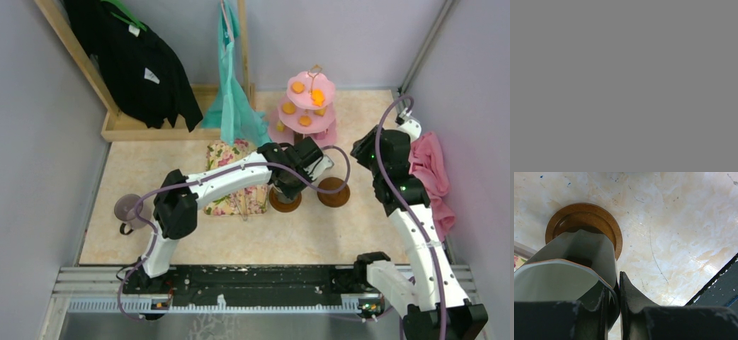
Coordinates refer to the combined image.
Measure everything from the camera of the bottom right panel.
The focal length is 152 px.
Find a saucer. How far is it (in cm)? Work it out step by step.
Location: (604, 221)
Endpoints: (550, 219), (621, 235)
Size in the image = sqrt((621 - 550)^2 + (235 - 219)^2) = 73 px
Actual size: about 9.9 cm
Depth = focal length * actual size / size in the image = 152 * 9.9 / 73 = 20.6 cm
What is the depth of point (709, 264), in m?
0.248
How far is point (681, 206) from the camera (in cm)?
20.6
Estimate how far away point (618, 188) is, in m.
0.195
